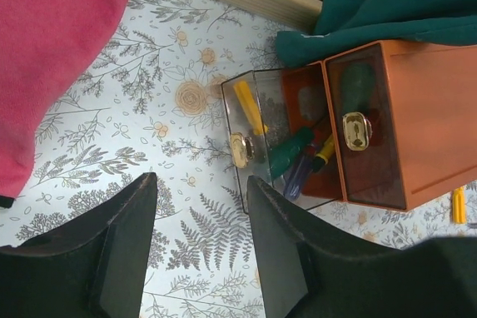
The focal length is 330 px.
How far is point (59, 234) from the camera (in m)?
0.079
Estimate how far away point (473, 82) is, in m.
0.373
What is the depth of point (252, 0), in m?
0.384
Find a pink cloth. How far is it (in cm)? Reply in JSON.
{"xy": [19, 64], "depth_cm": 28.5}
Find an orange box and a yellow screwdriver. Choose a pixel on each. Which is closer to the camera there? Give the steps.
Orange box: at (435, 122), depth ≈ 33.3 cm
Yellow screwdriver: at (249, 106), depth ≈ 37.3 cm
Compare the depths: 33.3 < 37.3
Answer: orange box
